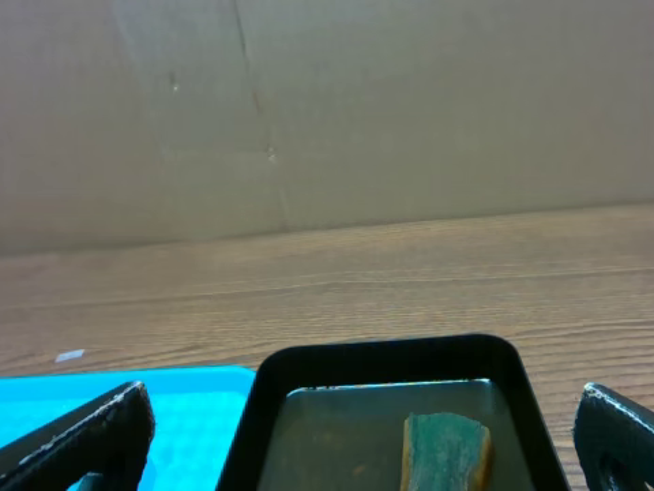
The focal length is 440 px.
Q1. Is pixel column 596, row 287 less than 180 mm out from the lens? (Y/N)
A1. N.

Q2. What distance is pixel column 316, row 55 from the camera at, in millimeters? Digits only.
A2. 533

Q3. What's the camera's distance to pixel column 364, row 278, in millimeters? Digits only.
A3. 501

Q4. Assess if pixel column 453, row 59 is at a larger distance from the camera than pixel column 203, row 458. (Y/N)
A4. Y.

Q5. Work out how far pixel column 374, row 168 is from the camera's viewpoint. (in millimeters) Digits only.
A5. 592

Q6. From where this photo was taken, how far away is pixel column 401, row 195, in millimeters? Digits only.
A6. 605

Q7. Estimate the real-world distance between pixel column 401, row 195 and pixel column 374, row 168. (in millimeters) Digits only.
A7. 54

